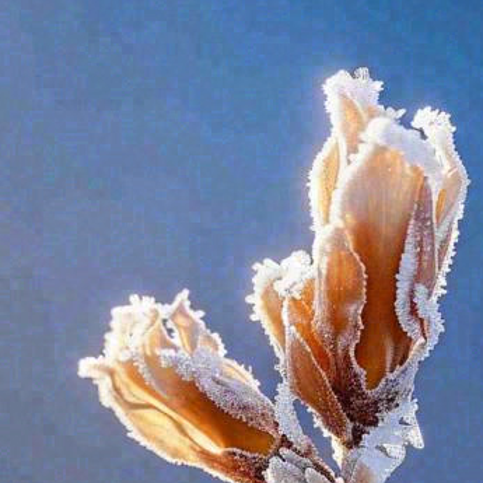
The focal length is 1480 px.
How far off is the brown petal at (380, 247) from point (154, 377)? 0.6 inches
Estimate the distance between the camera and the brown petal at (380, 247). 3.2 inches
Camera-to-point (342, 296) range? 3.2 inches
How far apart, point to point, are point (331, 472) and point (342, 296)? 0.4 inches
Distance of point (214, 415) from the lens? 3.3 inches
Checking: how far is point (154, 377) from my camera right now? 3.3 inches
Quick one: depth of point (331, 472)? 3.3 inches
